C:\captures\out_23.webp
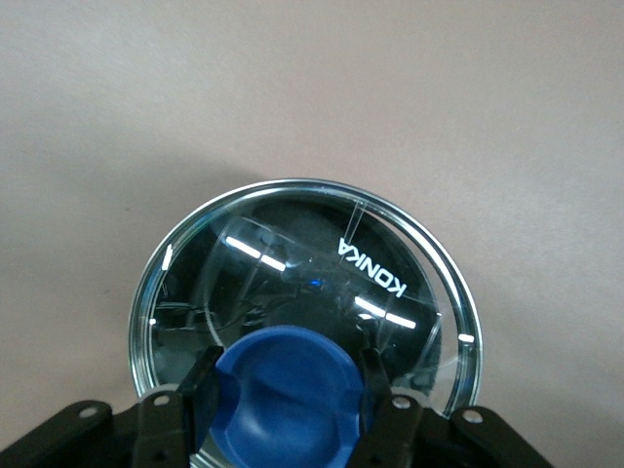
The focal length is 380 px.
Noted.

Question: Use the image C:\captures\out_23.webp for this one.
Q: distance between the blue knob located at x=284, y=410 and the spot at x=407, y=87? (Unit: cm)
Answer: 23.1

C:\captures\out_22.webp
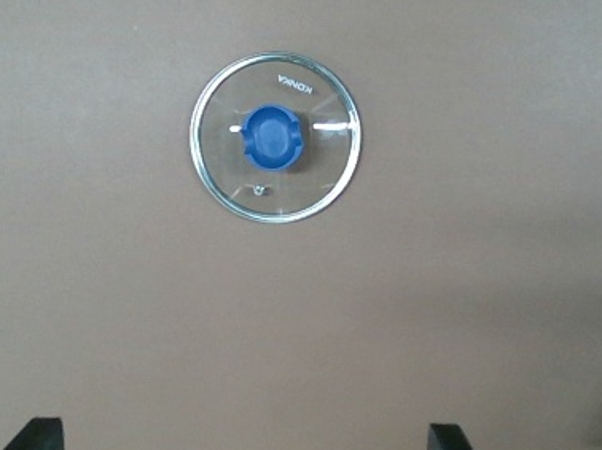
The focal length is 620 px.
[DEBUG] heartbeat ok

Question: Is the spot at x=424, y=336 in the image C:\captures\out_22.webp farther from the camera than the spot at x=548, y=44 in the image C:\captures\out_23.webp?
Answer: Yes.

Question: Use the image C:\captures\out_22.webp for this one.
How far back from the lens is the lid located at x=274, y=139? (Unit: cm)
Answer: 57.6

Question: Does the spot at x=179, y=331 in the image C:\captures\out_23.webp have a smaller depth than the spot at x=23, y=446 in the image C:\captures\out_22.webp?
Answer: No.

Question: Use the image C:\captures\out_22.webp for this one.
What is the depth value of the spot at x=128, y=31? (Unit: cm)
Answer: 62.4

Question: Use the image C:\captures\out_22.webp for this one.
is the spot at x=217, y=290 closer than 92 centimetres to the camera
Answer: Yes.

